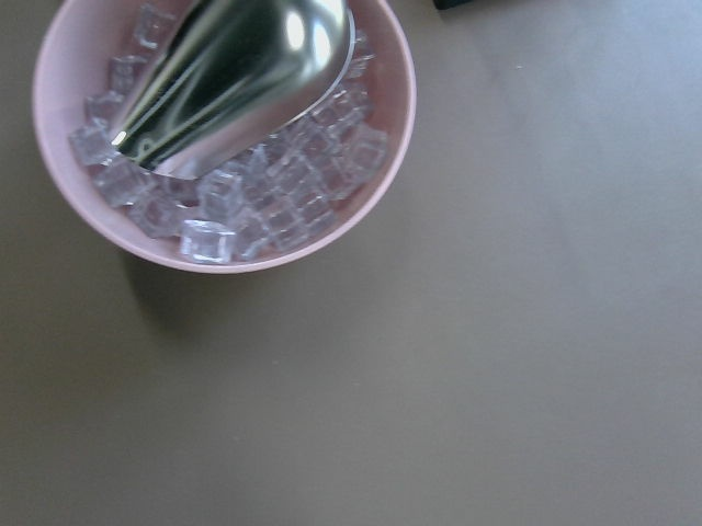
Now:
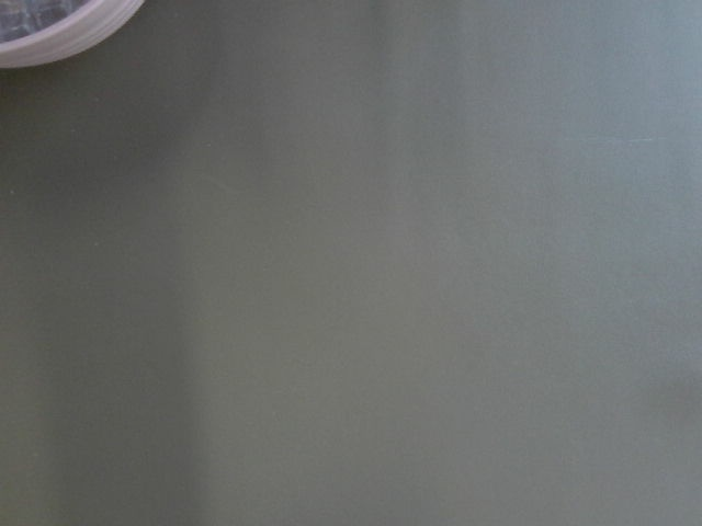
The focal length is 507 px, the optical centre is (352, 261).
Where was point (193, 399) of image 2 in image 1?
[474, 492]
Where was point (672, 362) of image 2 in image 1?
out of view
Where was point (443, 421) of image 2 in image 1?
[687, 441]
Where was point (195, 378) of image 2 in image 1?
[470, 472]
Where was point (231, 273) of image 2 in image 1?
[469, 367]
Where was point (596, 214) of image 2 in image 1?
out of view
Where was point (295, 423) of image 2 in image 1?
[566, 486]
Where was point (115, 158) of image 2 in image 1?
[348, 300]
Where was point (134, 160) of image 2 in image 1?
[363, 297]
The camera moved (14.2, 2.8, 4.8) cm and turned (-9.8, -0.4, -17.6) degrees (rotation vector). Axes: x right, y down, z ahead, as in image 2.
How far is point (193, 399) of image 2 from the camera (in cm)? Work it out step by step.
Same point in image 1: (474, 492)
Lens distortion: small
Corrected for the turn = (474, 492) rotated by (9.8, 0.4, 17.6) degrees = (412, 420)
Shift in x = 412 - 193 = 219 px
Pixels from centre = 412 - 352 = 60 px
Depth = (focal length · move right - pixels from centre · move ahead) / shift = (507 · 14.2 - 60 · 4.8) / 219 = (7199.4 - 288) / 219 = 6911.4 / 219 = 31.6 cm
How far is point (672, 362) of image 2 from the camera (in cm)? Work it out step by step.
Same point in image 1: out of view, so can't triangulate
Depth ≈ 35.3 cm
